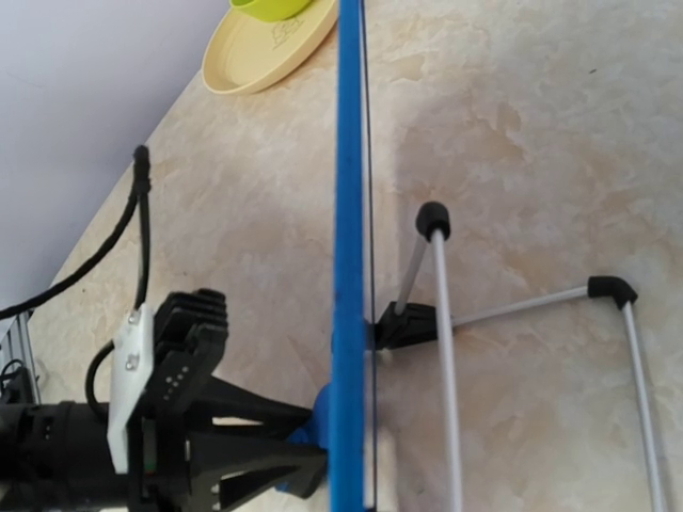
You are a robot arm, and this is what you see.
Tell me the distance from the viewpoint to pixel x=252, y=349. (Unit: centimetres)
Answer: 39.4 centimeters
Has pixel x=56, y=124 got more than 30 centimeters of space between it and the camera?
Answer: yes
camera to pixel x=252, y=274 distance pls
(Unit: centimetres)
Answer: 42.8 centimeters
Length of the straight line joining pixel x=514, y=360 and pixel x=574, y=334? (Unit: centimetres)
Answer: 3.4 centimeters
